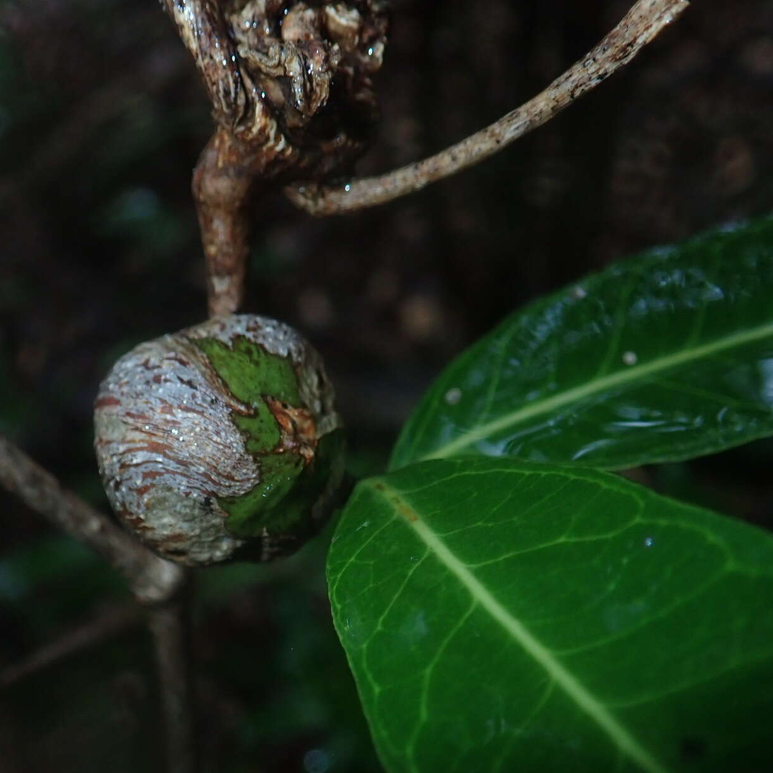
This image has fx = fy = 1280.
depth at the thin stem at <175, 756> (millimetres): 166
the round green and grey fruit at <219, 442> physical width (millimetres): 22
